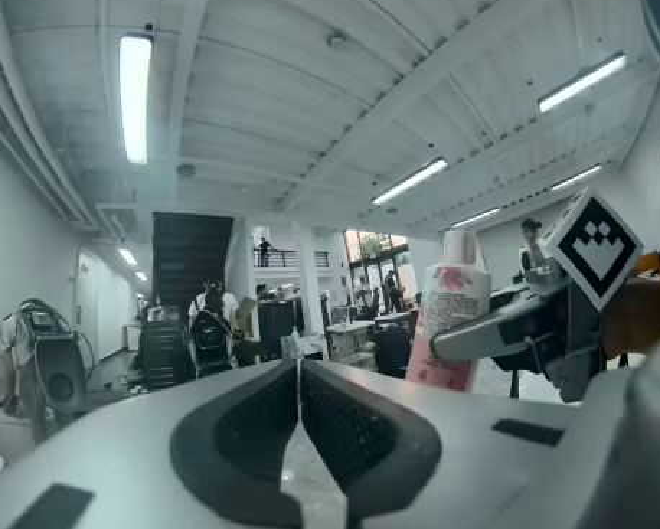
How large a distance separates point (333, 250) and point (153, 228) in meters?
3.819

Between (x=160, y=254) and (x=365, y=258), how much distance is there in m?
4.308

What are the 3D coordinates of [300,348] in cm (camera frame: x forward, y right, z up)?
(261.3, -35.0, -104.6)

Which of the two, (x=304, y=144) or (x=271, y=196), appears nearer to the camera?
(x=304, y=144)

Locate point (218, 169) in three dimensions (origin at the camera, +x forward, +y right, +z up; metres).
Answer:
(2.273, -1.325, 1.156)

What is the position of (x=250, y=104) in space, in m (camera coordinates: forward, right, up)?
(1.550, -0.662, 1.408)

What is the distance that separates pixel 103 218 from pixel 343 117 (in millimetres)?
3278

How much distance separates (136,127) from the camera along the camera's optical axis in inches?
40.46

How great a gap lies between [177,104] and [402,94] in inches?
73.96

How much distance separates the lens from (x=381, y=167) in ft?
9.754

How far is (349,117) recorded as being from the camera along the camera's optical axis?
1.972 meters

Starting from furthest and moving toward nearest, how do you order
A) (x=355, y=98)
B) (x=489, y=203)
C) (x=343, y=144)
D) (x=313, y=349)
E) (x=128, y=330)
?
(x=489, y=203), (x=128, y=330), (x=313, y=349), (x=343, y=144), (x=355, y=98)

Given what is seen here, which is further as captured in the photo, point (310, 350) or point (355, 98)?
point (310, 350)

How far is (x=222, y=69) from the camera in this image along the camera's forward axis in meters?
1.163

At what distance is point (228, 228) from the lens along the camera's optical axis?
341.1 cm

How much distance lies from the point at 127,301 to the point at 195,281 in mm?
2213

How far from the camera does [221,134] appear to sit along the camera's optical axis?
70.25 inches

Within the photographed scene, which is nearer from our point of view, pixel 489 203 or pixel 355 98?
pixel 355 98

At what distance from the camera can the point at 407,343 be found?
2.763m

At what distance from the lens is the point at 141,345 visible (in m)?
2.013

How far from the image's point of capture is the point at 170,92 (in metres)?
1.158

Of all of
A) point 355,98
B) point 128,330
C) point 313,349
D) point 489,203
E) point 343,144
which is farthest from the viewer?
point 489,203

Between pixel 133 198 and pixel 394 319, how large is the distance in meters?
4.766
